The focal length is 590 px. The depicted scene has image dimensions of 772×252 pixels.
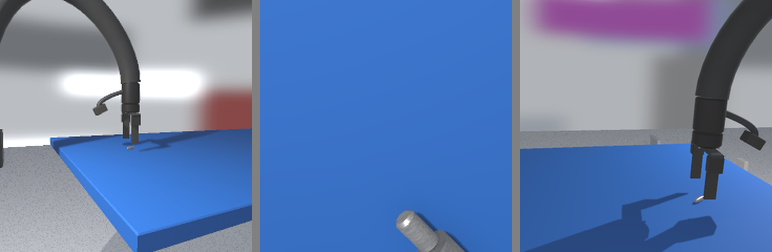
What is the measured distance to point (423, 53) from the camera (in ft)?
0.407

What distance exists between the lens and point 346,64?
0.126 m

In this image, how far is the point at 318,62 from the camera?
0.126 metres

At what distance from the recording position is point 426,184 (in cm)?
14.0

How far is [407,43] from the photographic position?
0.123 m

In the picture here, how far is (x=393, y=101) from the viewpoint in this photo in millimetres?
130

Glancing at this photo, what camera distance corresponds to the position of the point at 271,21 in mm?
121
